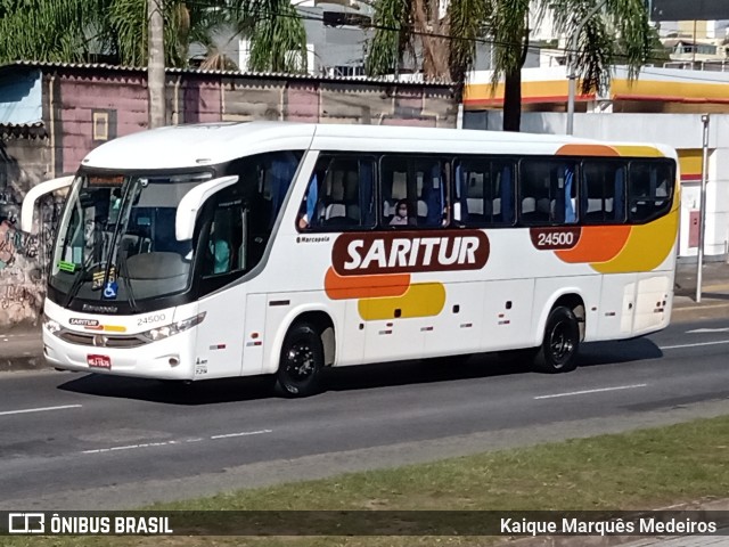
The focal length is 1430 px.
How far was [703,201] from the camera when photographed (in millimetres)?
30938

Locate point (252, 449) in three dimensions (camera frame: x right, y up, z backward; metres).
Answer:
(-1.04, -1.62, -13.17)

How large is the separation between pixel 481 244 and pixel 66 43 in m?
13.5

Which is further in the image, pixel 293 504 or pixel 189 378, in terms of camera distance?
pixel 189 378

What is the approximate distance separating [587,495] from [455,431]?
4.48 meters

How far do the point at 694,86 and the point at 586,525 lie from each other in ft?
134

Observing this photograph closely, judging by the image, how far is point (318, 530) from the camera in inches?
348

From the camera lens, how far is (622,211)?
20.9 m

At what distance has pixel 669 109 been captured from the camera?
4750cm

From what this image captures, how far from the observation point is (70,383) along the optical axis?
58.6 feet

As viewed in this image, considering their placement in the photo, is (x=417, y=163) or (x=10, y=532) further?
(x=417, y=163)

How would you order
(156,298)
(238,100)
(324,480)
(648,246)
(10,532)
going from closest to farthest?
(10,532) → (324,480) → (156,298) → (648,246) → (238,100)

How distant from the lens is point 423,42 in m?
29.2

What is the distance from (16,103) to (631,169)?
10.3 metres

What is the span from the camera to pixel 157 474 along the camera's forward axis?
11766 millimetres

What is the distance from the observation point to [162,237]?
50.8 feet

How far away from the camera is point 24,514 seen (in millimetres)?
9359

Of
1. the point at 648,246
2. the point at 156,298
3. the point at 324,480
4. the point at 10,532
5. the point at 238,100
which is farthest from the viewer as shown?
the point at 238,100

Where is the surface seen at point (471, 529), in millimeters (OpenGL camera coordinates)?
(668, -1603, -8945)

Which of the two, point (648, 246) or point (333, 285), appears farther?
point (648, 246)

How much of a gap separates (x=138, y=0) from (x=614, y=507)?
702 inches

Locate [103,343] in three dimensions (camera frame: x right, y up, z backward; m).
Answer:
(-2.83, -0.76, -15.46)

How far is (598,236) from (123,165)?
7.57 m
